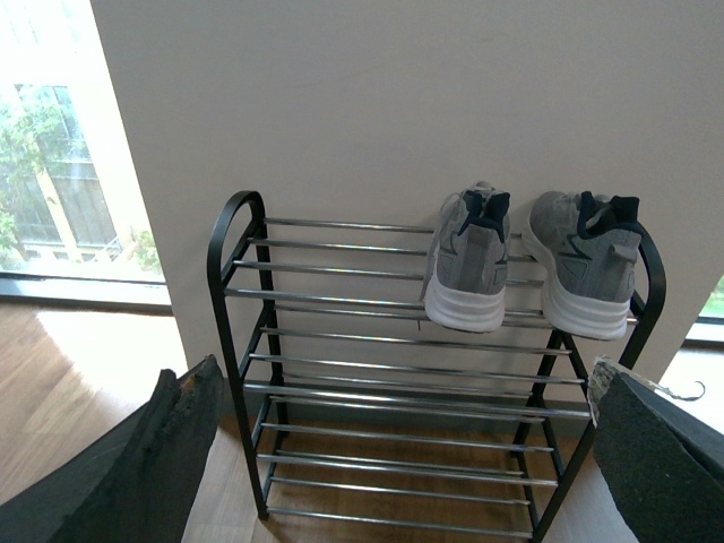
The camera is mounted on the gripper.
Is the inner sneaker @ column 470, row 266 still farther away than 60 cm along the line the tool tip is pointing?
No
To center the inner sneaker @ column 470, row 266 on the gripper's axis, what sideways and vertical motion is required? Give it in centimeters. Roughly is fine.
Right: 10 cm, down: 14 cm
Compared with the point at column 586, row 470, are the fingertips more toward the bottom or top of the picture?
Top
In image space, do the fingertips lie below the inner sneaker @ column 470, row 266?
Yes
